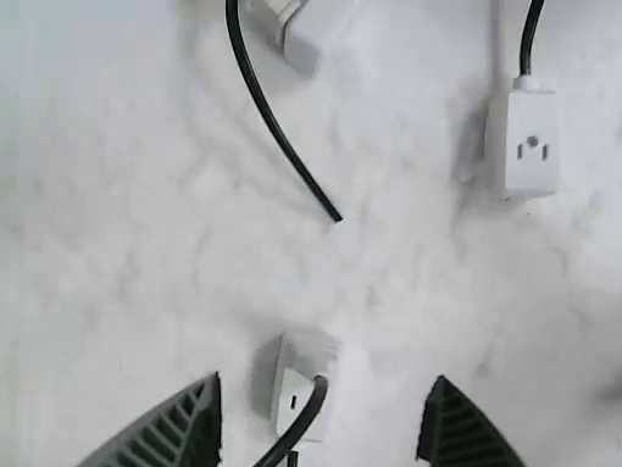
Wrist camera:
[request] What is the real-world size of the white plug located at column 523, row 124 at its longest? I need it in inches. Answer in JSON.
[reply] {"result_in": 2.0}
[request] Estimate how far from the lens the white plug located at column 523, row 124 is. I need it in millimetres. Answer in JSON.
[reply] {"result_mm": 233}
